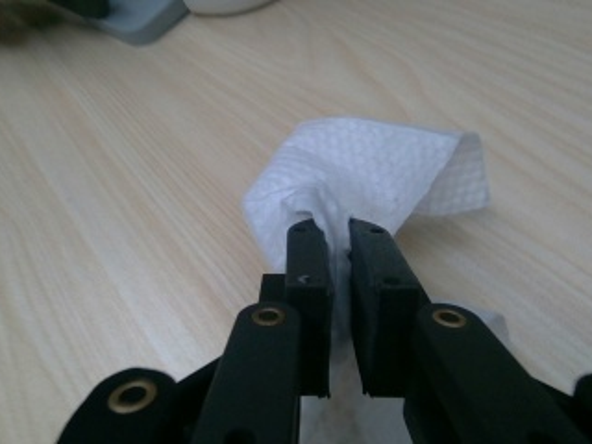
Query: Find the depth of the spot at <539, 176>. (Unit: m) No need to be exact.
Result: 0.15 m
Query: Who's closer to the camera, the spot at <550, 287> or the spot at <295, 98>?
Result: The spot at <550, 287>
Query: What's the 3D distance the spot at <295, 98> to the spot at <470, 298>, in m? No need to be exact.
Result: 0.11 m
